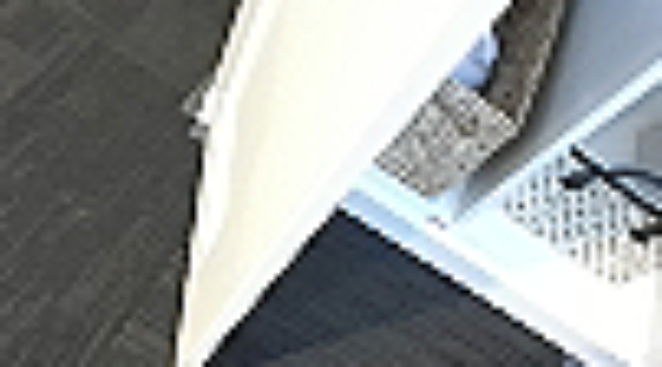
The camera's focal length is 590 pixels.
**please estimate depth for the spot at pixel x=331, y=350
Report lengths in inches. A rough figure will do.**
32 inches

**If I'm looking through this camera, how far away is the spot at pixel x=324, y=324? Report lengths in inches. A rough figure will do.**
32 inches

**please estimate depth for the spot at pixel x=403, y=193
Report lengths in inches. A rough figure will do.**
35 inches

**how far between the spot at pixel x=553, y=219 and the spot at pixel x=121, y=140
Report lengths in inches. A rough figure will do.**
26 inches

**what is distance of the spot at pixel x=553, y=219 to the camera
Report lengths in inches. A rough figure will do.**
37 inches

